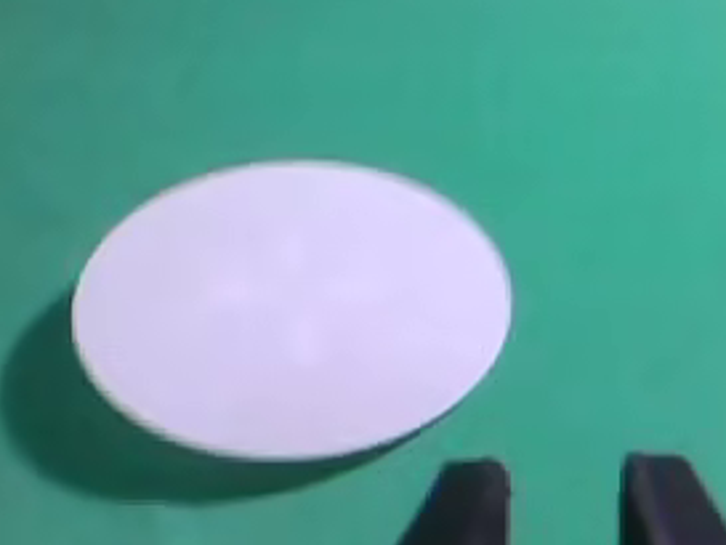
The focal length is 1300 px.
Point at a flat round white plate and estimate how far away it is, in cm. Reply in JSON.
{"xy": [288, 307], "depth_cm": 36.0}
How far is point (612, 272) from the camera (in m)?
0.377
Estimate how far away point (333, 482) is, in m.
0.319
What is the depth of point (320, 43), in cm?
48.9
